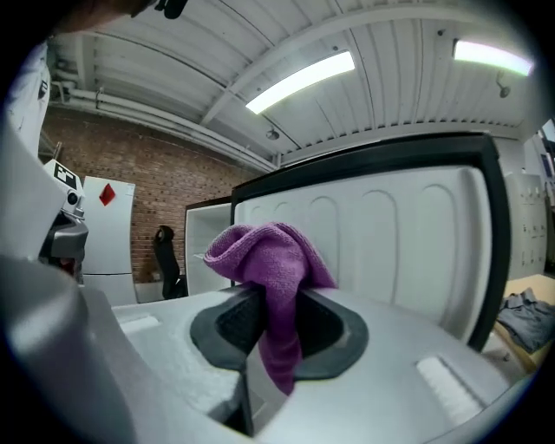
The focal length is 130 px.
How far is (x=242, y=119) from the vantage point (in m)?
1.737

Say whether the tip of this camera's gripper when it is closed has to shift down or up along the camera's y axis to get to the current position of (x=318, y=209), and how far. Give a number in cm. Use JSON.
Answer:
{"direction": "up", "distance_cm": 6.4}

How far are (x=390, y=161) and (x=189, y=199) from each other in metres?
2.191

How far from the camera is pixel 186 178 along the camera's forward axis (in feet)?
5.490

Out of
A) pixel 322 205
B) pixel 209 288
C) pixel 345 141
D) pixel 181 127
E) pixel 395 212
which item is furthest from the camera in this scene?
pixel 345 141

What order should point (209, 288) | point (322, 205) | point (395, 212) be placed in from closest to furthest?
1. point (395, 212)
2. point (322, 205)
3. point (209, 288)

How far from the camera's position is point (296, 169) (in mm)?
162

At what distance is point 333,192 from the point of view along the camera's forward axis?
13.2 cm

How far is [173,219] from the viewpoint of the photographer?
1534 millimetres

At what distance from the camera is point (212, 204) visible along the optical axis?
0.400 meters

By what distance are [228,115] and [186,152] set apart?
858 millimetres

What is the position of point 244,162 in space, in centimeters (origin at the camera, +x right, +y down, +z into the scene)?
(-70.0, -113.5, 244.4)

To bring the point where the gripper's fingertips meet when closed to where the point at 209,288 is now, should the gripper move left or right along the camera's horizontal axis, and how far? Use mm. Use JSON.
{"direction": "left", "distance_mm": 344}

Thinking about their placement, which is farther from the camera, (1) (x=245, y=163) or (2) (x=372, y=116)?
(1) (x=245, y=163)

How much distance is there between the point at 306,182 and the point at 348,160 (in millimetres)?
54

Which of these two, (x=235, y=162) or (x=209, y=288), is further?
(x=235, y=162)

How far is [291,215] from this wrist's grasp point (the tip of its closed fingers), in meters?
0.087

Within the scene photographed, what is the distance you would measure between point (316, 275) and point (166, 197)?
6.934 feet

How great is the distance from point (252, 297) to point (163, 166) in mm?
2210

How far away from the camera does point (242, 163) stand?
8.208 ft

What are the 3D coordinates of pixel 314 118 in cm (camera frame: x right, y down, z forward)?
(52.9, -156.6, 170.0)

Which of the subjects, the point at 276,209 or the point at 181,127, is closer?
the point at 276,209

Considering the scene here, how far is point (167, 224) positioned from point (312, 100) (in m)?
2.568

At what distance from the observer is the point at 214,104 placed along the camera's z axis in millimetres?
1223

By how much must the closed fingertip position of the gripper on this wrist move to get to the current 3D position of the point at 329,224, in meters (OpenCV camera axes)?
(0.059, -0.048, 0.026)

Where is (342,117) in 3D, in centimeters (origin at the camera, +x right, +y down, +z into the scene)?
(95.3, -157.1, 160.5)

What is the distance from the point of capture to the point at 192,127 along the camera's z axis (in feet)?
4.420
